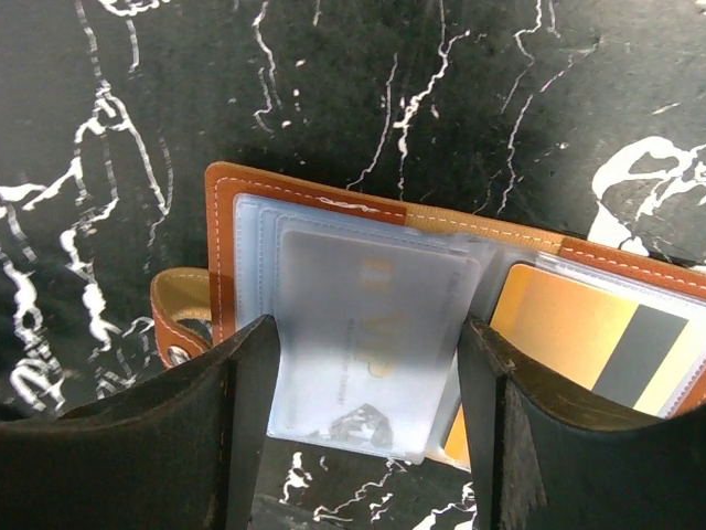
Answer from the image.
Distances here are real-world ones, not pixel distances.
Input: What is the Euclidean distance between pixel (512, 274) and pixel (357, 379)? No need to be exact.
Output: 64 mm.
Input: Find the distance between pixel (109, 342) and pixel (230, 224). No need to be exact.
Output: 99 mm.
Input: I need to know if pixel (567, 191) is closer than 200 mm to the camera.
Output: Yes.
Input: What's the depth of pixel (512, 274) in this frame? No need to be exact.
Output: 128 mm.
Input: which one is more distant pixel (503, 483) or pixel (109, 342)
Output: Pixel (109, 342).
Input: What is the distance between the camera and pixel (357, 379)? No need to be exact.
Output: 160 mm.
Input: depth from camera for pixel (383, 495)
No need to be exact.
Output: 211 mm.
Input: depth from camera for pixel (230, 224)
No need to be exact.
Output: 148 mm.
